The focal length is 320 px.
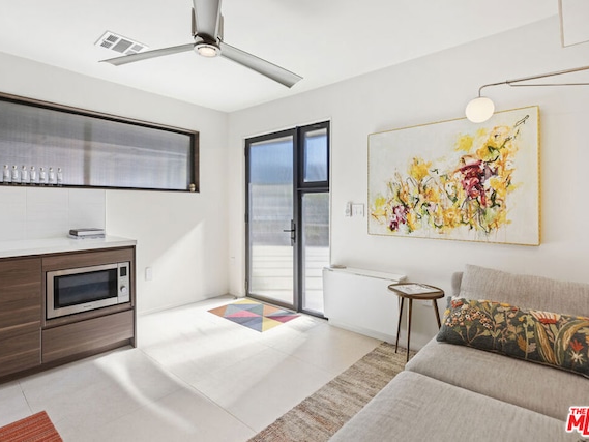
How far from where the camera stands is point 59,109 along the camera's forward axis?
10.1ft

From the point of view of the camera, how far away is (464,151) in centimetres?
264

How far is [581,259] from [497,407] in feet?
4.93

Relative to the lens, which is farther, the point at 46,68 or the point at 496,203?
the point at 46,68

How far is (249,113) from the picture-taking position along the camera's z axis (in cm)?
434

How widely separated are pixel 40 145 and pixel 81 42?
1.11 meters

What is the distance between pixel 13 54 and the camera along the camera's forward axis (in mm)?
2757

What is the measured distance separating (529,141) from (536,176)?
261 millimetres

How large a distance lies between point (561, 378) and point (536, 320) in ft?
1.04

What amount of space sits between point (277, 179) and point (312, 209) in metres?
0.65

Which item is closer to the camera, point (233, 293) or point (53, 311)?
point (53, 311)

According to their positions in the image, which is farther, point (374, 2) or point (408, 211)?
point (408, 211)

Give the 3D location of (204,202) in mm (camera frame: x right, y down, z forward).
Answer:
(-1248, -259, 4364)

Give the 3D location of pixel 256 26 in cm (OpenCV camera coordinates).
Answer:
(-29, -146, 238)

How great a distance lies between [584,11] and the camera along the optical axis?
149 cm

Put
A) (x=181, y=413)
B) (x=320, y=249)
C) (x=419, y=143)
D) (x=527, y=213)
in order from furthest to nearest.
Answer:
(x=320, y=249) → (x=419, y=143) → (x=527, y=213) → (x=181, y=413)

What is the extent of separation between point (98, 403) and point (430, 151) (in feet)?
10.4

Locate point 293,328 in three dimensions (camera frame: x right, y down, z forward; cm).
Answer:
(-2, 114, 339)

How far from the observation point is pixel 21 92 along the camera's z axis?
2821 millimetres

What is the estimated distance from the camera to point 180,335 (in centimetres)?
315

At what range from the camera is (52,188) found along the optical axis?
298cm

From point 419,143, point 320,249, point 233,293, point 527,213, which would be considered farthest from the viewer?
point 233,293

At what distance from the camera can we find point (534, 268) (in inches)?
94.9
